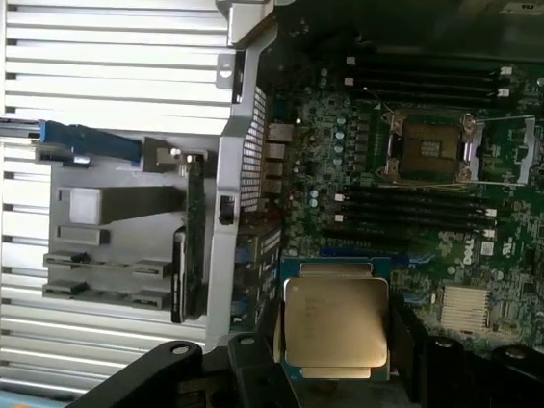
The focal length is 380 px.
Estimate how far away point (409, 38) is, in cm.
34.7
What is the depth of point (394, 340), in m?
0.131
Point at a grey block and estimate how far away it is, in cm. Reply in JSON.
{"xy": [94, 206], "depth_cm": 29.6}
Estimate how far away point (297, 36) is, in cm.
33.5
